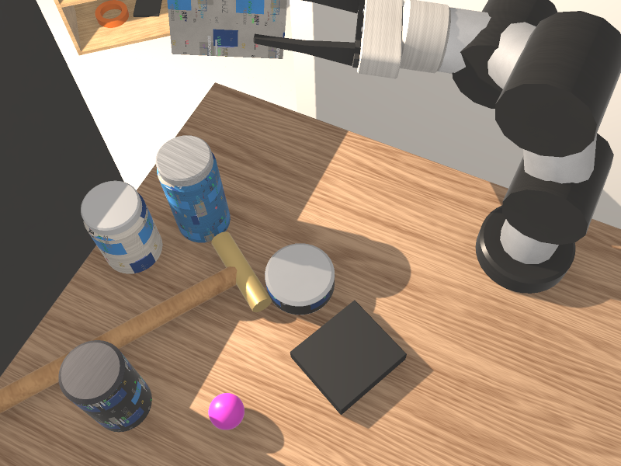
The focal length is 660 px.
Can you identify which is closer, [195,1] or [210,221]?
[195,1]

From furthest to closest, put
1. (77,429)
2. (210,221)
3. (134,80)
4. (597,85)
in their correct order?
1. (134,80)
2. (210,221)
3. (77,429)
4. (597,85)

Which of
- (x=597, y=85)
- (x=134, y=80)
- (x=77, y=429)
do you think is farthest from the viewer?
(x=134, y=80)

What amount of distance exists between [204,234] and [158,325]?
0.128m

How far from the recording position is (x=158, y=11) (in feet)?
7.651

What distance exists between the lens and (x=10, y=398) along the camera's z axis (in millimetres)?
742

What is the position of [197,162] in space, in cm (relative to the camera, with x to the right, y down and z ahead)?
(-12.8, -8.0, 74.6)

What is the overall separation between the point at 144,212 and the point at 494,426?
469 mm

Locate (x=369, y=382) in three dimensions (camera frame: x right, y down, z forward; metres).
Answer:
(0.066, 0.168, 0.742)

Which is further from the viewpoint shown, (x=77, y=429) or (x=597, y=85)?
(x=77, y=429)

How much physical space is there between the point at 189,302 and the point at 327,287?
167mm

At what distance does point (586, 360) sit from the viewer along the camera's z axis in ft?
2.519

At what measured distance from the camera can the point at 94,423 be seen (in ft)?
2.454

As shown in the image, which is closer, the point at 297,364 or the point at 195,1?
the point at 195,1

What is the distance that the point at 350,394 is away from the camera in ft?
2.414

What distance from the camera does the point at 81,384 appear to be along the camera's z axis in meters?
0.645

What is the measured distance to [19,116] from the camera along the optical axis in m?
1.124

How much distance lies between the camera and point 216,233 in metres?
0.847

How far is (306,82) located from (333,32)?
16.9cm

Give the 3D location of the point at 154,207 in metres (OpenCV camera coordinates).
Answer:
(-0.212, -0.034, 0.890)

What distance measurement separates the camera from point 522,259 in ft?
2.592

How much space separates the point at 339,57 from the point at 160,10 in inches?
73.13

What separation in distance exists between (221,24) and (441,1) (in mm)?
465
